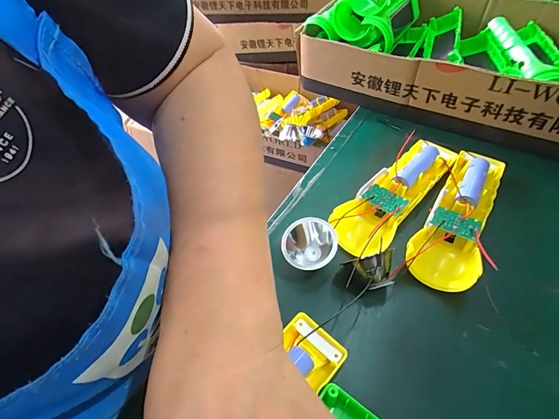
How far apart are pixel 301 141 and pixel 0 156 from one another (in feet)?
1.640

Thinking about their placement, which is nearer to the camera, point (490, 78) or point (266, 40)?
point (490, 78)

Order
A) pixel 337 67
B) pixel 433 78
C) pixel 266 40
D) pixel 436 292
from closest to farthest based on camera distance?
pixel 436 292
pixel 433 78
pixel 337 67
pixel 266 40

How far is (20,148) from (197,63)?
0.131 m

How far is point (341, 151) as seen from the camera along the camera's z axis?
1.256ft

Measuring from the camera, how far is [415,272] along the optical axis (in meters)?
0.265

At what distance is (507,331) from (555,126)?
223 millimetres

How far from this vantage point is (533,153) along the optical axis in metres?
0.362

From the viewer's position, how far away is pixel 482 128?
375 mm

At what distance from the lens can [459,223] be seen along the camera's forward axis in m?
0.275

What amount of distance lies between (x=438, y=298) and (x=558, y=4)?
1.501ft

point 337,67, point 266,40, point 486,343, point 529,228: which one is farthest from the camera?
point 266,40

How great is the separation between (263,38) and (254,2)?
0.344ft

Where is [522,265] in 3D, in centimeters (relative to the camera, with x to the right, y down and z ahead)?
(20.7, 4.8, 28.6)

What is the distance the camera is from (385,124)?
0.409 metres

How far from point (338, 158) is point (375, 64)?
0.114m

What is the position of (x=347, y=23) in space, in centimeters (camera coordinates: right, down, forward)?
(8.7, -23.9, 43.3)

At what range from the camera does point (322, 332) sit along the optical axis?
22.9 cm

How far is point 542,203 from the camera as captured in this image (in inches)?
13.22

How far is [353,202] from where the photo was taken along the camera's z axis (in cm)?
29.3

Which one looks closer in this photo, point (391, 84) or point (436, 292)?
point (436, 292)

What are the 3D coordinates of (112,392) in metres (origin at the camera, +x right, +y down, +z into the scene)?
(-0.086, 0.095, 0.174)

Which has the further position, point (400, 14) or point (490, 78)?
point (400, 14)
